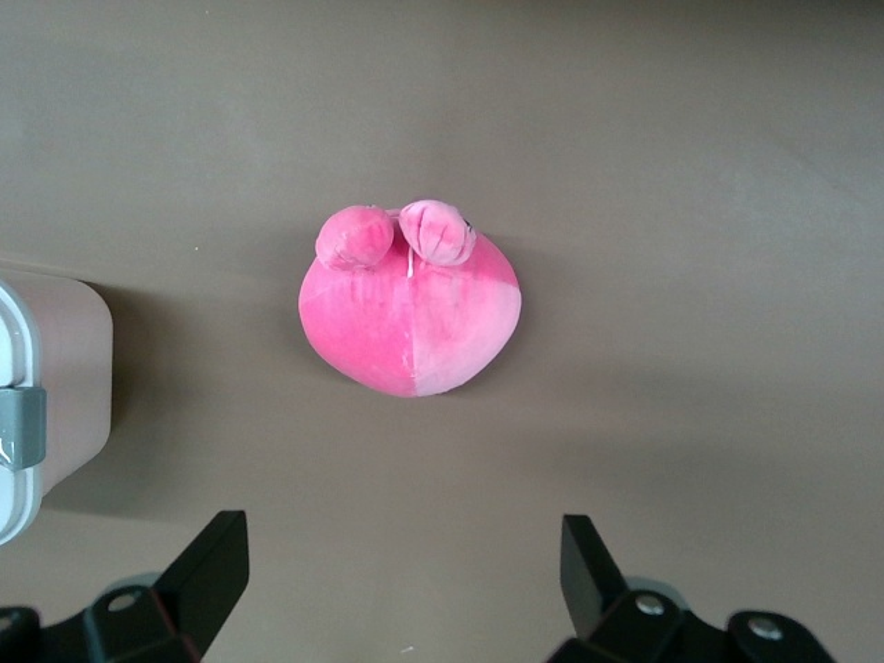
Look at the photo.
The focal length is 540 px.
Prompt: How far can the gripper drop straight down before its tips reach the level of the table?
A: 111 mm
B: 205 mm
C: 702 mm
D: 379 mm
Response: D

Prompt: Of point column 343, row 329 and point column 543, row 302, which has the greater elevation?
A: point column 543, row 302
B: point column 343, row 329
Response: B

